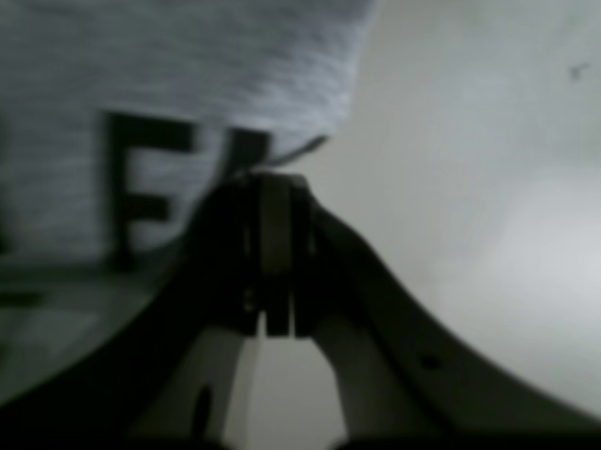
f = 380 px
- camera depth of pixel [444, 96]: 124 millimeters
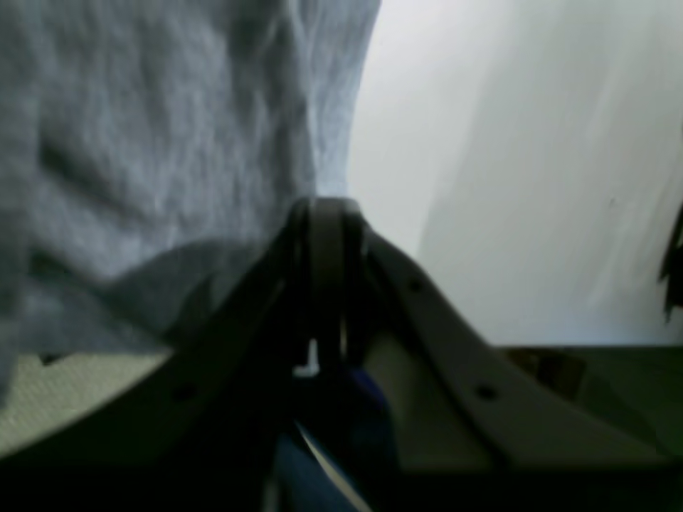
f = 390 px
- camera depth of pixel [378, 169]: 162 millimeters
